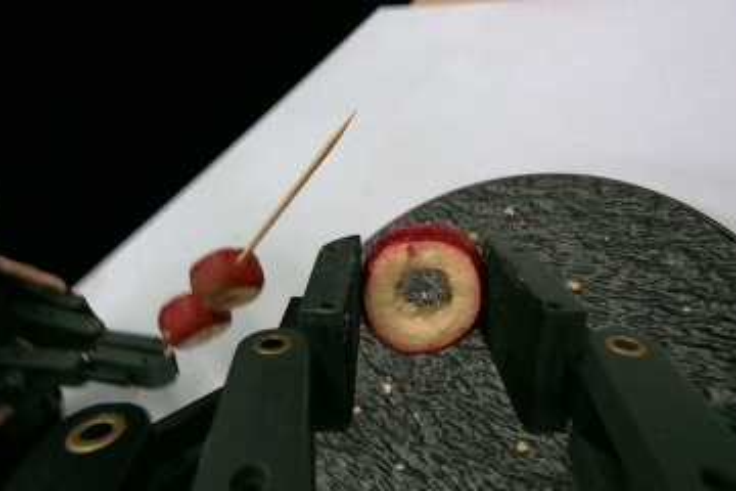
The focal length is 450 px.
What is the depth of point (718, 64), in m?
0.24
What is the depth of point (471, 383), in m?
0.19
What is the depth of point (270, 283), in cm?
31.2
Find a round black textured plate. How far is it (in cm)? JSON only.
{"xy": [681, 283], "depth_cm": 16.5}
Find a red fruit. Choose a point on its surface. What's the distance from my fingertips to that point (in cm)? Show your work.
Where the fingertips would meet: pixel (418, 271), depth ≈ 11.2 cm
Red fruit: pixel (428, 248), depth ≈ 8.4 cm
Forward = object depth - fingertip depth = 8.4 - 11.2 = -2.8 cm
Right of the fingertips ≈ 0.0 cm
Down from the fingertips ≈ -0.6 cm
Straight-line distance = sqrt(forward^2 + right^2 + down^2) = sqrt((-2.8)^2 + 0.0^2 + (-0.6)^2) = 2.9 cm
